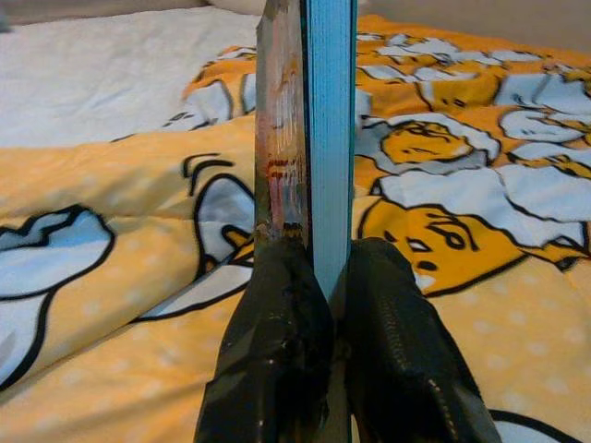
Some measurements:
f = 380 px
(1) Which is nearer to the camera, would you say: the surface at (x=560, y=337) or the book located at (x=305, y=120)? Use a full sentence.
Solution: Between the surface at (x=560, y=337) and the book located at (x=305, y=120), the one closer to the camera is the book located at (x=305, y=120).
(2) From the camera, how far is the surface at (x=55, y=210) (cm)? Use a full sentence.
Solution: In this image, the depth of the surface at (x=55, y=210) is roughly 29.5 cm.
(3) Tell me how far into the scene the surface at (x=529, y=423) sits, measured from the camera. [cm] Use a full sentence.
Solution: The depth of the surface at (x=529, y=423) is 20.5 cm.
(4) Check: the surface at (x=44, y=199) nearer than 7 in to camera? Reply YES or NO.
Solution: NO
